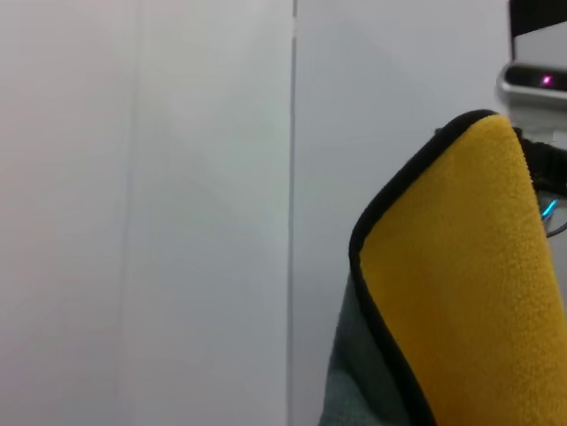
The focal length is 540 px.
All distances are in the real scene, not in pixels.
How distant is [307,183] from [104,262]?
1.435 feet

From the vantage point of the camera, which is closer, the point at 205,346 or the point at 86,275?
the point at 86,275

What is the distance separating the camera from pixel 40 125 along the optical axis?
1.753 feet

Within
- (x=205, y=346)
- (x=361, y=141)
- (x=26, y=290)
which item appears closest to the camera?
(x=26, y=290)

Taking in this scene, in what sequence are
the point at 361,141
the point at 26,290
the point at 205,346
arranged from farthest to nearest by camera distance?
the point at 361,141
the point at 205,346
the point at 26,290

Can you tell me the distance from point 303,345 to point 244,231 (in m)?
0.217

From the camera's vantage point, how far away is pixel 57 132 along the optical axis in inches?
21.64

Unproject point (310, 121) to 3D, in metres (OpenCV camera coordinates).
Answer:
(0.059, -0.169, 0.965)

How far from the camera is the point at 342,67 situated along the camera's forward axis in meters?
0.968

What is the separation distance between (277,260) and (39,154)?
0.441 metres

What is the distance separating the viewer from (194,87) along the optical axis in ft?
2.452

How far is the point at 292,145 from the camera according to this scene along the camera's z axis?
96.6 cm

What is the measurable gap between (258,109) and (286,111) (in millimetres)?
89

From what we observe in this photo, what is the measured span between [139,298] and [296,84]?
21.18 inches

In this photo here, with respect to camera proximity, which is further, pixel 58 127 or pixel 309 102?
pixel 309 102

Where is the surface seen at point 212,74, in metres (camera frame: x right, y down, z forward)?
(-0.095, -0.205, 0.786)

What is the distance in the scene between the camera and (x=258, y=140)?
86.7 centimetres

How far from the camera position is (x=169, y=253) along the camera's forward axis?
0.670m

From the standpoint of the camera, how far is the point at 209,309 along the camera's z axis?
726 mm

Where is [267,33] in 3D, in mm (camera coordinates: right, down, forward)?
(-18, -312, 929)

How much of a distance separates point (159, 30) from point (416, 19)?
464 mm

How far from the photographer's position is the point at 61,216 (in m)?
0.545

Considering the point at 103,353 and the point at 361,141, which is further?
the point at 361,141
